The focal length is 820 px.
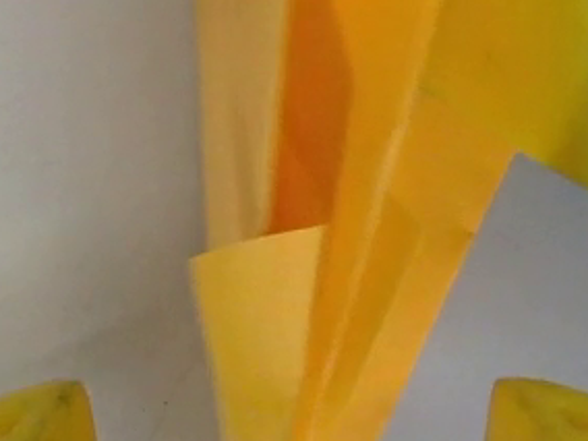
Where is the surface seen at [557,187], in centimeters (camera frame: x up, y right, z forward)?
(0.6, 4.9, 15.2)

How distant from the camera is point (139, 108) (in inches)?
4.37

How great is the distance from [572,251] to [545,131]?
75 millimetres

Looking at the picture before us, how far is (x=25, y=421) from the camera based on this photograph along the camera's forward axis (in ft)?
0.271

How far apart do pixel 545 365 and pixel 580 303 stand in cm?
1.4

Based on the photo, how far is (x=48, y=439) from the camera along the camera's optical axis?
82mm

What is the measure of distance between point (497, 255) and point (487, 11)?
0.223ft

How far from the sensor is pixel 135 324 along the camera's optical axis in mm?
120

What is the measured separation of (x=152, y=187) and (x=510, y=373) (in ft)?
0.268

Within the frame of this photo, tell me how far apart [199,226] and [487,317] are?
6.1cm

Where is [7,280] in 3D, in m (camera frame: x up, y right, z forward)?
(-0.008, -0.038, 0.109)

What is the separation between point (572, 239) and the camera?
15.7 cm

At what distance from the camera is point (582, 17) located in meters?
0.084

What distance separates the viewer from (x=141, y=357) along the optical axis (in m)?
0.122

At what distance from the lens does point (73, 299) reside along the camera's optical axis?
0.375 feet

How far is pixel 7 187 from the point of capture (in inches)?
4.17

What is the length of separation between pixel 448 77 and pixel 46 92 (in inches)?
2.03

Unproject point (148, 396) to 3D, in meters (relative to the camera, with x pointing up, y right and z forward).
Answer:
(-0.026, -0.022, 0.124)
